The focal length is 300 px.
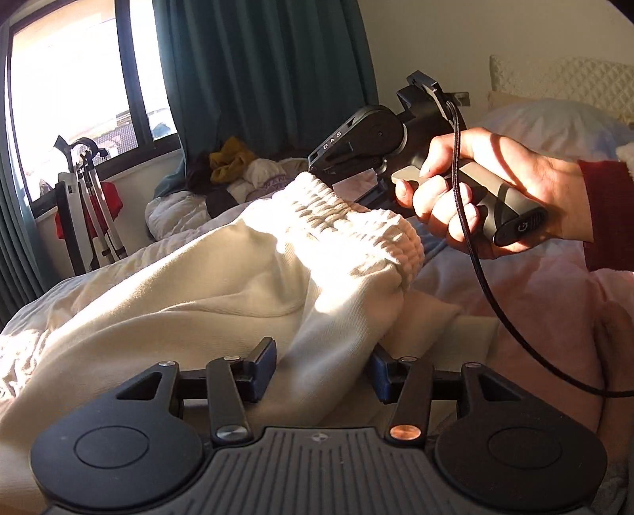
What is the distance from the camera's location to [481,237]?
0.177m

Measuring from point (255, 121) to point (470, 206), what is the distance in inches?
63.66

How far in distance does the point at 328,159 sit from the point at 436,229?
93mm

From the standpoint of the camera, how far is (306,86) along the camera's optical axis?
1544 millimetres

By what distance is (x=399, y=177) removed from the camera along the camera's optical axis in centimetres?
21.1

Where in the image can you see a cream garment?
(190,285)

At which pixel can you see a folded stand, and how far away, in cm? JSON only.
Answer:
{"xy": [94, 206], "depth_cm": 105.7}

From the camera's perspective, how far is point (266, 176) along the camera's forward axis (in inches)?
44.09

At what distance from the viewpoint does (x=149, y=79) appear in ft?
3.963

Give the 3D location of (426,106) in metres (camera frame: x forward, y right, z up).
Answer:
(0.186, 0.079, 0.128)

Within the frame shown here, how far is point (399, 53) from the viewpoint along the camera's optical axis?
4.775 ft

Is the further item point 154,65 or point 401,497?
point 154,65

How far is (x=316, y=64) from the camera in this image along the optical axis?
1513mm

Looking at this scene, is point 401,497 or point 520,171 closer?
point 401,497

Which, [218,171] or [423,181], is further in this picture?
[218,171]

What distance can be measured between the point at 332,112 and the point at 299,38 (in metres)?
0.559

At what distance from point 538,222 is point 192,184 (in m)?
1.291

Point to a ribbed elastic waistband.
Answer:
(356, 221)

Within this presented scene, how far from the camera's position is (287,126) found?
157.6 centimetres

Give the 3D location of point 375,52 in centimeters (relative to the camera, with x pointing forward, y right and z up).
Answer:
(159.7, 37.1, 156.6)

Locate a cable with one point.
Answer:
(486, 286)
